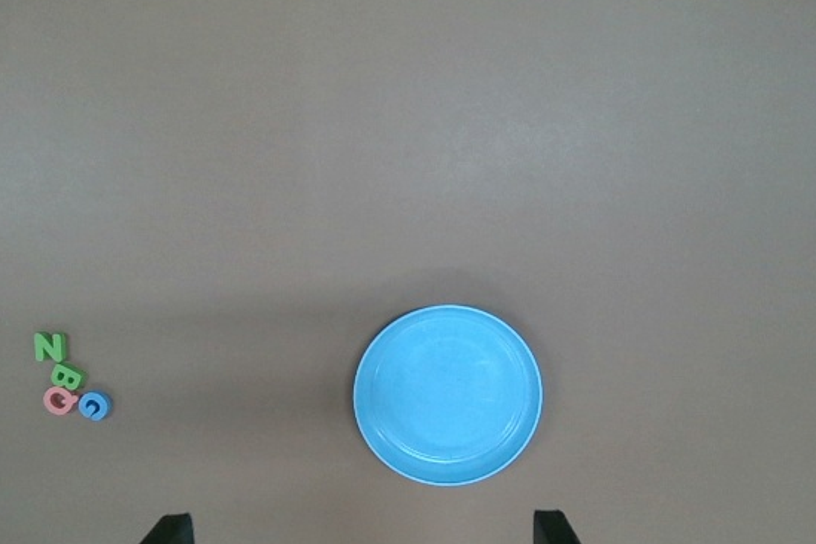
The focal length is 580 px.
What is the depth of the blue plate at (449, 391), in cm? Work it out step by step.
True size ≈ 19.7 cm
Edge pixels: (354, 395), (541, 395)
Size in the image = 541 - 354 = 187 px
Distance = focal length × true size / size in the image = 580 × 19.7 / 187 = 61.1 cm
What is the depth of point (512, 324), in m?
0.610
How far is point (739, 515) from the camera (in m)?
0.640
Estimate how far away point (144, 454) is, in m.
0.646
